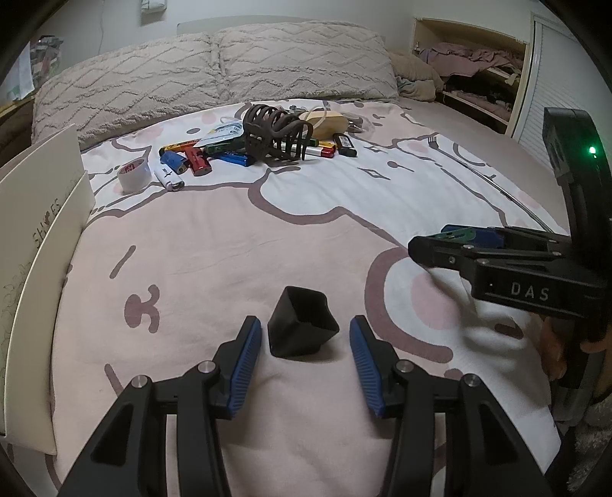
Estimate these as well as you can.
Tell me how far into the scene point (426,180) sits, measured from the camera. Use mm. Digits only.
253
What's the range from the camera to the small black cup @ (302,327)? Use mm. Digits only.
94
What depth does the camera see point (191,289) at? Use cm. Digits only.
13.4
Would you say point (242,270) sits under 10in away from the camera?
Yes.
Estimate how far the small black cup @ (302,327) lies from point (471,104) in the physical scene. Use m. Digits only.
1.491
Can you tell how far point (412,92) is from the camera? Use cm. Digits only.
85.1
